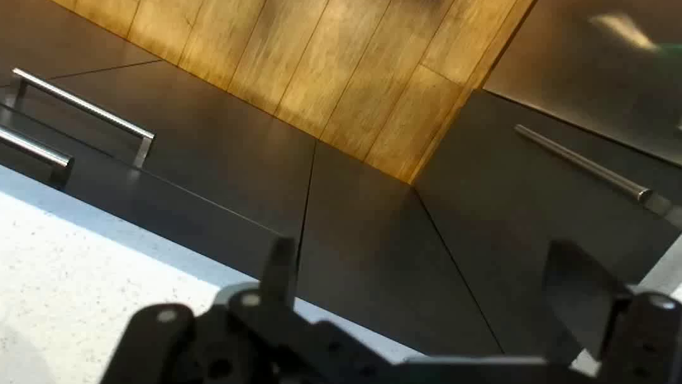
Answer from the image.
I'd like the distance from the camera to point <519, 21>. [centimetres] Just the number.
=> 119.1
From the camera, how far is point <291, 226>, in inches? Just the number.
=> 24.3
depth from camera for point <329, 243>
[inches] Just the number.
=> 24.5
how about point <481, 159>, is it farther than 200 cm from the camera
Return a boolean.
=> False
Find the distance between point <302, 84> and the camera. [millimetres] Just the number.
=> 1231
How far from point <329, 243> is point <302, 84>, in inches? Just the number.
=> 27.9
